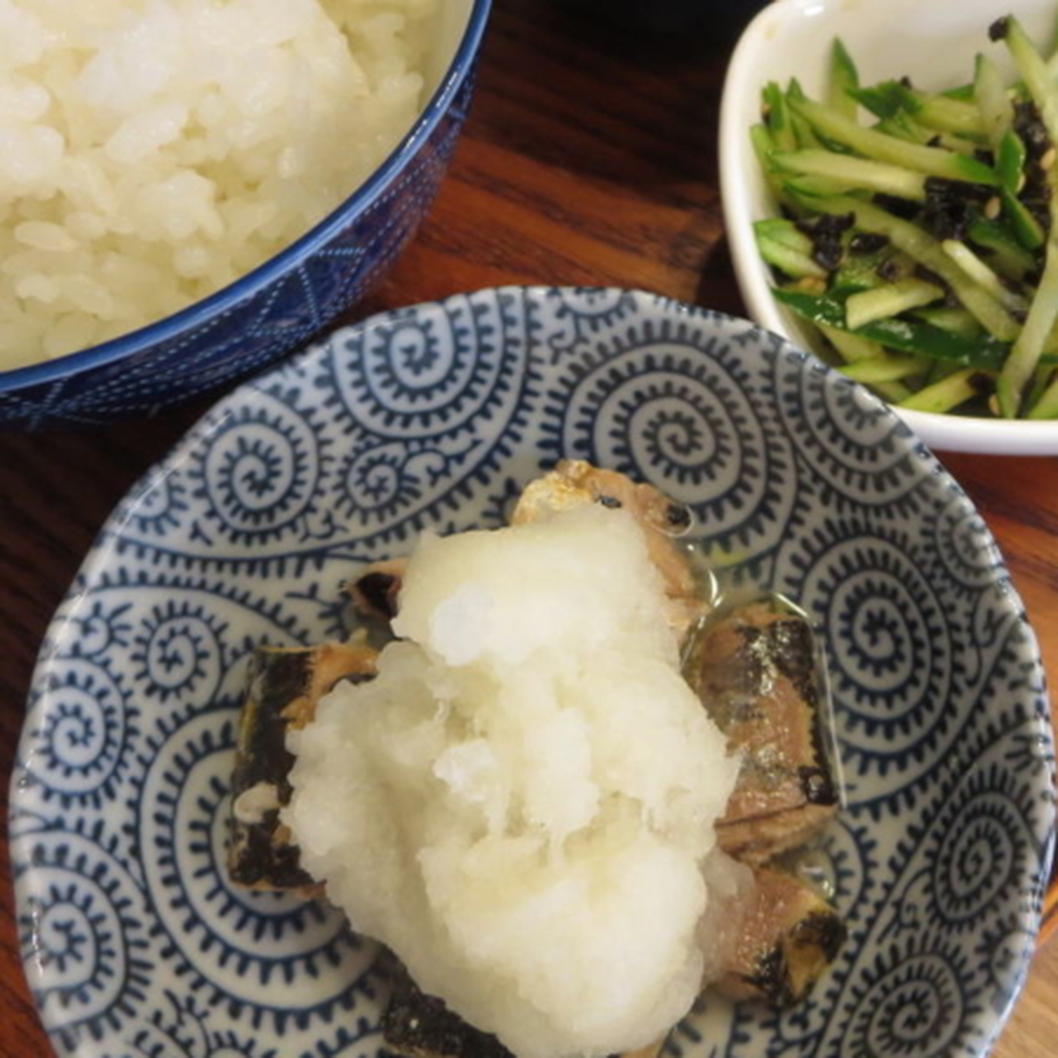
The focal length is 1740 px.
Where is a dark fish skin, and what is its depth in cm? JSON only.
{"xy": [767, 727], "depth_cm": 22.5}
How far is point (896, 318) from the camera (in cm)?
27.4
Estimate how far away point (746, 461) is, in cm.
24.6
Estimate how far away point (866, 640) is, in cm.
24.0
